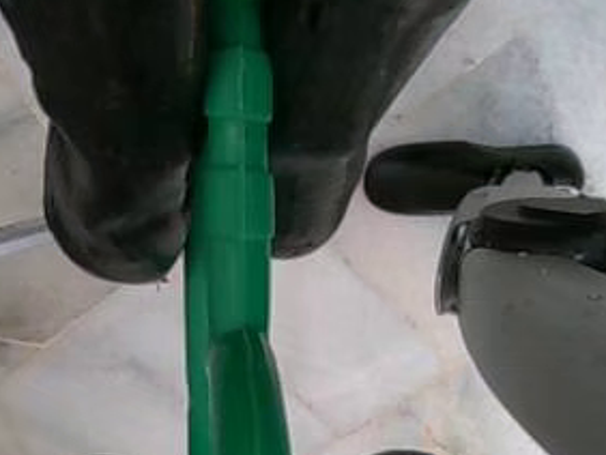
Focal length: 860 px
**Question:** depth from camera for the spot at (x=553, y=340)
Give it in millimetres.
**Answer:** I'd say 337 mm.

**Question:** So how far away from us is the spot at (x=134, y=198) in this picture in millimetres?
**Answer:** About 80 mm.

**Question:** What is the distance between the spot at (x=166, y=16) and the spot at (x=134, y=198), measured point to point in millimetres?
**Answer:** Roughly 23 mm in a straight line.

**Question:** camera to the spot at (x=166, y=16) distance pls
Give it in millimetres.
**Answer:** The depth is 61 mm.

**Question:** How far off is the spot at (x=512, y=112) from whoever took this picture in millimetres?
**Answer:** Roughly 785 mm from the viewpoint.

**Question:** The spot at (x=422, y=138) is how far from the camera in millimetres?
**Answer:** The spot at (x=422, y=138) sits about 794 mm away.

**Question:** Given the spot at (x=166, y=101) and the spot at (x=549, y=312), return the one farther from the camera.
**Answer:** Probably the spot at (x=549, y=312).

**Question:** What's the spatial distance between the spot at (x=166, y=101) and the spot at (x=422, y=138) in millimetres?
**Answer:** Looks like 739 mm.

